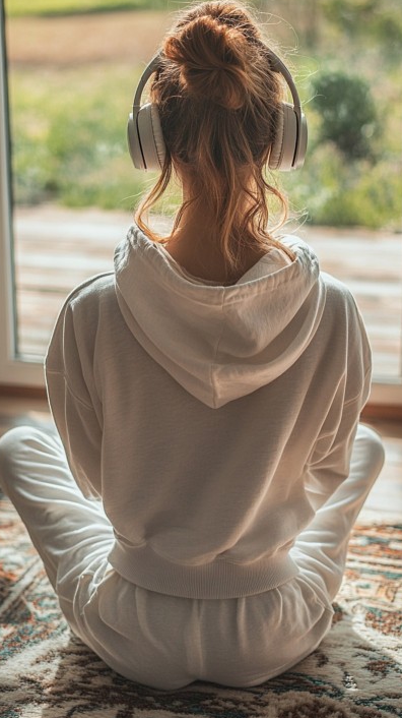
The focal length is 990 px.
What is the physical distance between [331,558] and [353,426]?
25cm

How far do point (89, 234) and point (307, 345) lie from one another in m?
2.62

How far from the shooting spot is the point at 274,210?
4.79 feet

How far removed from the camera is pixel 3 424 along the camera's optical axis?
8.78 ft

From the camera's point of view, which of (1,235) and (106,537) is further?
(1,235)

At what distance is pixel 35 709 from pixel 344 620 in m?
0.57

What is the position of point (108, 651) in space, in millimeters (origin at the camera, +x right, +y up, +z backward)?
(-141, -442, -1513)

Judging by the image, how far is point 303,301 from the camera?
1.35 m

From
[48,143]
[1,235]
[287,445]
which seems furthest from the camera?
[48,143]

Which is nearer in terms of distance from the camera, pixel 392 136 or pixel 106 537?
pixel 106 537

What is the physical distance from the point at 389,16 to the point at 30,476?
1716 mm

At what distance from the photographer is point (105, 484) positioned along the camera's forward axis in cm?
145

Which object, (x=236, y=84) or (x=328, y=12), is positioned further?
(x=328, y=12)

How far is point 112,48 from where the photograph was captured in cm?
359

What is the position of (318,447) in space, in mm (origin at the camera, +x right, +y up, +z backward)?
(179, -135, -1518)

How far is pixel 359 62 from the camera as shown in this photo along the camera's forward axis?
2.87 meters

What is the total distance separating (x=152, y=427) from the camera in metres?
1.41

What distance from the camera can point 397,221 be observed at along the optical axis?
3.17 metres

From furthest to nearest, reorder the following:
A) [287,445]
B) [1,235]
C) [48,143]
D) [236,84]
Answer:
1. [48,143]
2. [1,235]
3. [287,445]
4. [236,84]

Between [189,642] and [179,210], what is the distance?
621mm

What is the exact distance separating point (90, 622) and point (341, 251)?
7.47 feet

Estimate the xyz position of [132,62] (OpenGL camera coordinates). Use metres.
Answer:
(-0.25, 1.07, -3.58)

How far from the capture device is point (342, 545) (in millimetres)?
1651
